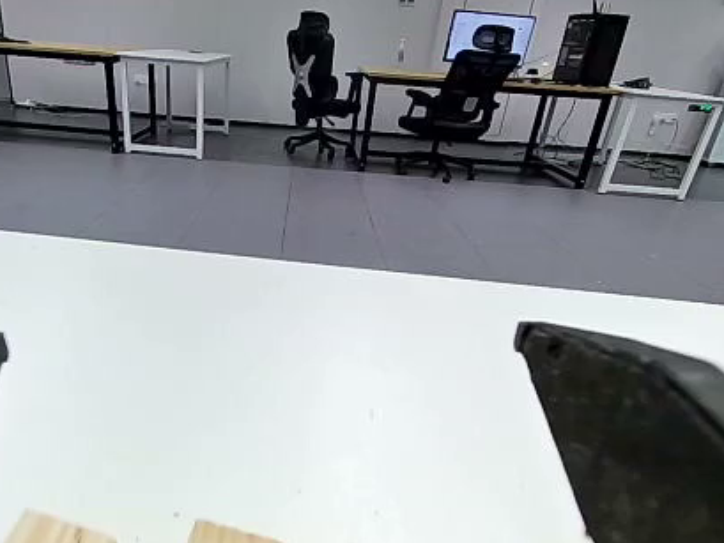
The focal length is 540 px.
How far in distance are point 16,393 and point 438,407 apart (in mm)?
217

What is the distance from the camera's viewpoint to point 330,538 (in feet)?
0.680

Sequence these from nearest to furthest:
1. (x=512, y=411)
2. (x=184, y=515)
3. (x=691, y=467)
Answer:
1. (x=691, y=467)
2. (x=184, y=515)
3. (x=512, y=411)

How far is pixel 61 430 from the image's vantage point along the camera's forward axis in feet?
0.764

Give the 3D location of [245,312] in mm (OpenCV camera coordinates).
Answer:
(-78, 27, 349)

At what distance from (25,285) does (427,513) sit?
0.297m

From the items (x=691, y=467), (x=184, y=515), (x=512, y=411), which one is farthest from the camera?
(x=512, y=411)

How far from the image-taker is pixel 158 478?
21.9cm

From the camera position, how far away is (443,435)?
27.1cm

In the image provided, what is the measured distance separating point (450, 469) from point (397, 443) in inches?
1.04

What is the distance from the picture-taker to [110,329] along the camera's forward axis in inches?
12.18

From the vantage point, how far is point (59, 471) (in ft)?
0.699

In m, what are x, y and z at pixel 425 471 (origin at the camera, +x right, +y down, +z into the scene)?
(0.028, 0.090, 0.248)

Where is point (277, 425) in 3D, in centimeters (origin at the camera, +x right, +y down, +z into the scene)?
(-4.2, 7.6, 25.9)

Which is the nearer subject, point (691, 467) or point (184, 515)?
point (691, 467)

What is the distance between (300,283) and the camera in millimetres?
392

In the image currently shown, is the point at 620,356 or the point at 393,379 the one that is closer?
the point at 620,356

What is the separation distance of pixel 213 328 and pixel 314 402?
8.9 cm

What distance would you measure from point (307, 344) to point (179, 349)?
77mm

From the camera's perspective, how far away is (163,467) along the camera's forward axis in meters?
0.225

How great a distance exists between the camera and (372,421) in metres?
0.272

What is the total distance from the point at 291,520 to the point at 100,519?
75mm

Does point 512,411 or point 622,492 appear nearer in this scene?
point 622,492
